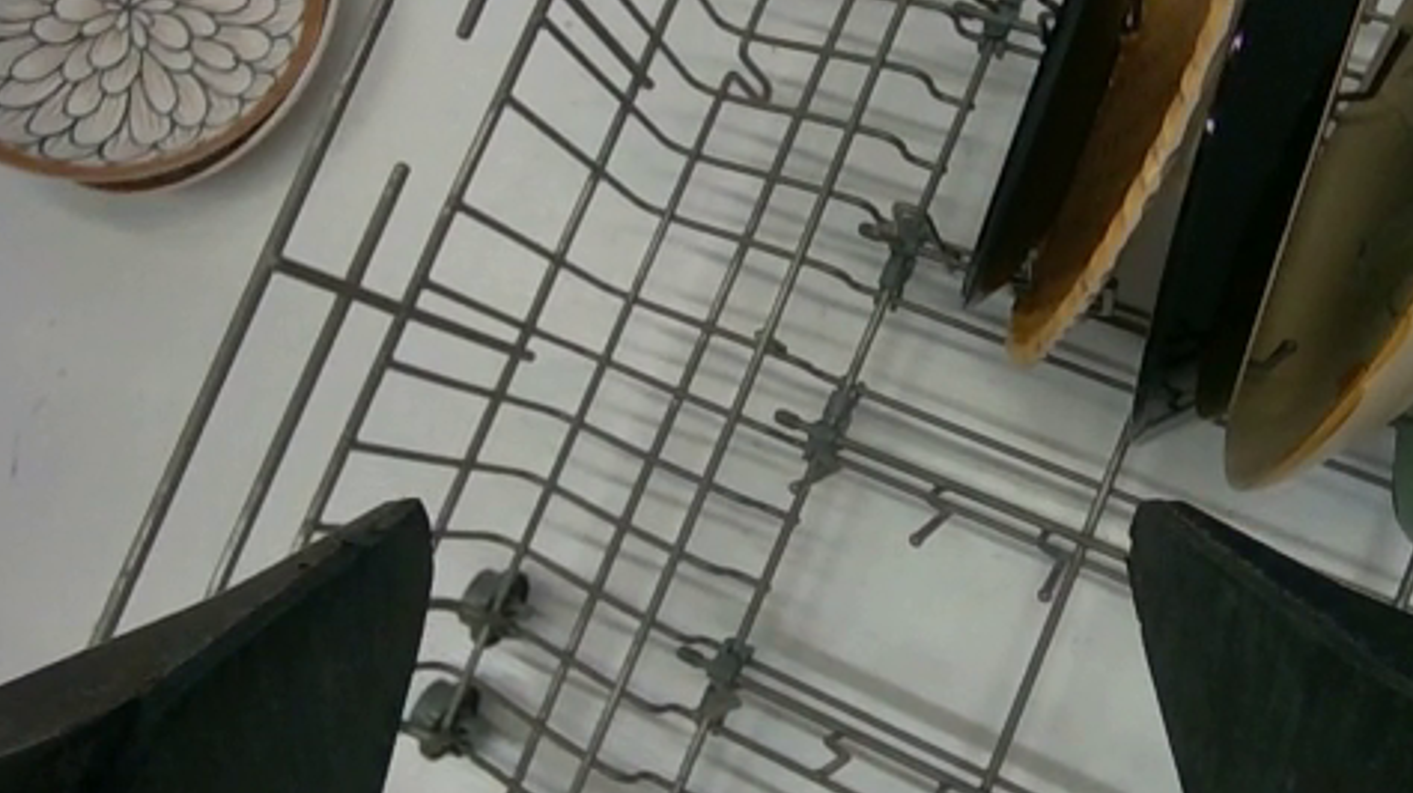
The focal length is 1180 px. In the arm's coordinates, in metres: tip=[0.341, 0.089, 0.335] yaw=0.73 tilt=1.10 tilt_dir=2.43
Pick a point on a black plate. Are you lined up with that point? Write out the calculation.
Black plate: at (1301, 13)
Where the gripper would land if it went straight down: (983, 601)
Gap right in the picture: about 0.096 m
Gap up in the picture: about 0.127 m
Picture right, in the arm's axes = (cos(yaw), sin(yaw)) = (cos(0.73), sin(0.73)) = (0.745, 0.667)
Picture up, in the arm's axes = (-sin(yaw), cos(yaw)) = (-0.667, 0.745)
Move = gap right * picture right + gap up * picture up = 0.096 * (0.745, 0.667) + 0.127 * (-0.667, 0.745) = (-0.013, 0.159) m
Goal = tip + move = (0.341, 0.089) + (-0.013, 0.159) = (0.328, 0.248) m
Length of the move = sqrt((-0.013)^2 + 0.159^2) = 0.160 m
Lined up (within 0.02 m)? 0.160 >= 0.02, so no
